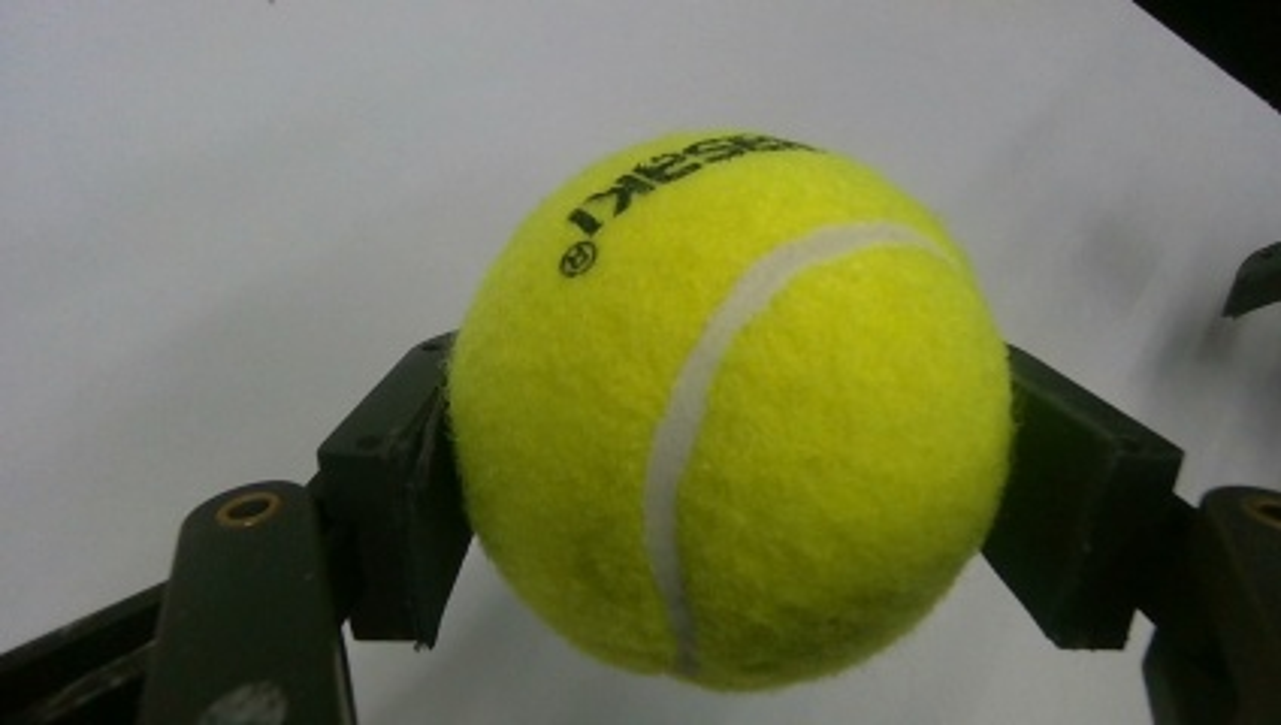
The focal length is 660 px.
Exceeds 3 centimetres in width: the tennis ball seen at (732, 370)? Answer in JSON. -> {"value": true}
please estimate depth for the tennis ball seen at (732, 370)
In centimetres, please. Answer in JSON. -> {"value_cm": 5.9}
